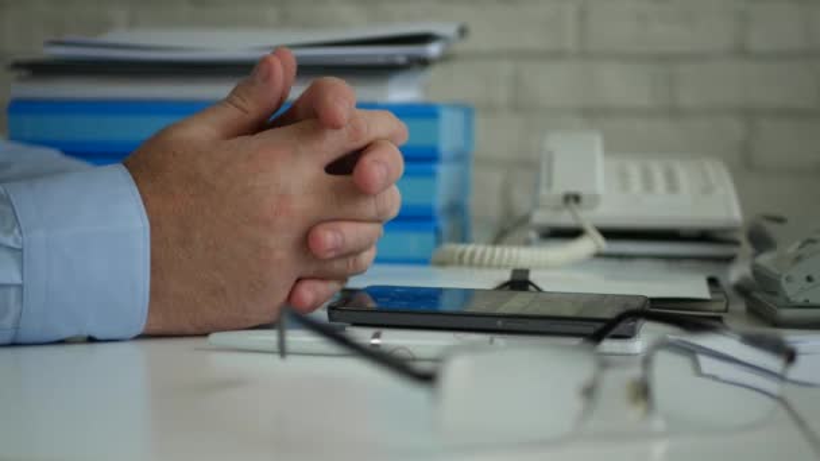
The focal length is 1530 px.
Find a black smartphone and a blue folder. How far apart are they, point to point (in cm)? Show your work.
Black smartphone: pixel (484, 310), depth ≈ 73.4 cm
Blue folder: pixel (154, 116), depth ≈ 100.2 cm
Offset in the image plane ≈ 23.3 cm
Depth offset = 100.2 - 73.4 = 26.8 cm
Total distance = √(offset in the image plane² + depth offset²) = √(23.3² + 26.8²) = 35.5 cm
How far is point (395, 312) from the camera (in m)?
0.734
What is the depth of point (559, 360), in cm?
60.4
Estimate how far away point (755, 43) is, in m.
1.217
